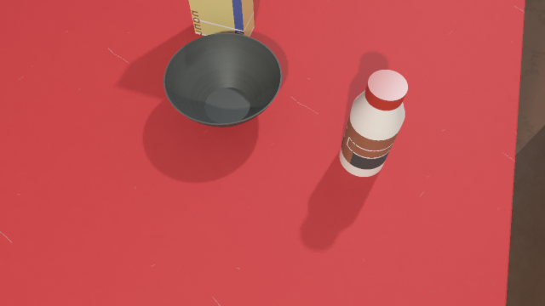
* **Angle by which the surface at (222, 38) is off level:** 66 degrees
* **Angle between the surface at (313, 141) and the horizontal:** 0 degrees
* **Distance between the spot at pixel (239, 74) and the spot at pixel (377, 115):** 0.175 meters
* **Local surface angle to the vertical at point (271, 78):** 31 degrees
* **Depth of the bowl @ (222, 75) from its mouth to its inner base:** 0.047 meters
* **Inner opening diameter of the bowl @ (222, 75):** 0.109 meters
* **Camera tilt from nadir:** 30 degrees
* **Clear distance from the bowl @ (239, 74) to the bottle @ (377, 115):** 0.069 meters
